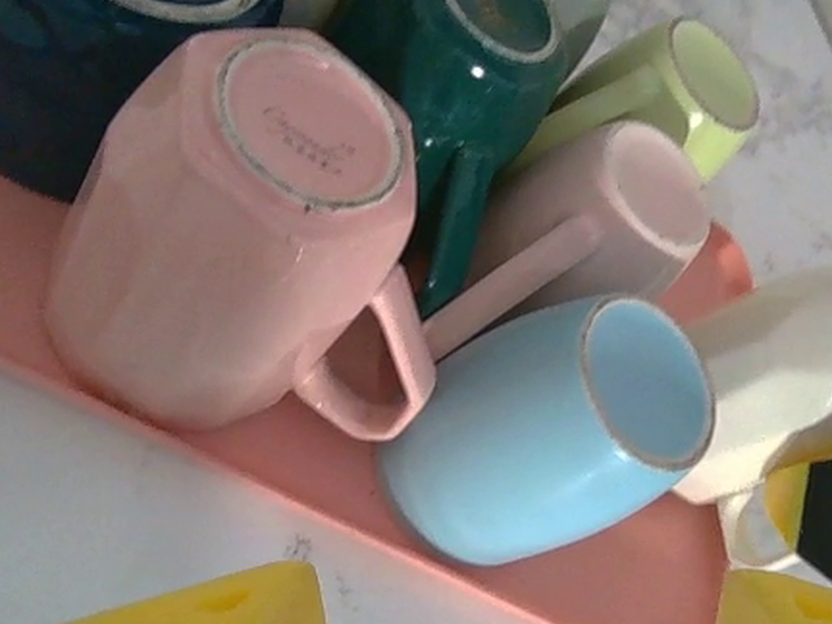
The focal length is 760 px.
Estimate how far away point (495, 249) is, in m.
0.28
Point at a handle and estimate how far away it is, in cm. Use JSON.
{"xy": [366, 420], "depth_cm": 25.9}
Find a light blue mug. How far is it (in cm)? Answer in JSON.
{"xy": [576, 411], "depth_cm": 21.2}
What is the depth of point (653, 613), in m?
0.34
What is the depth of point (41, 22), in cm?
18.7
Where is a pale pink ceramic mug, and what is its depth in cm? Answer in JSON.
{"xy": [241, 218], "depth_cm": 16.3}
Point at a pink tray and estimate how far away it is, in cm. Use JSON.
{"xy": [630, 590], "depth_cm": 33.2}
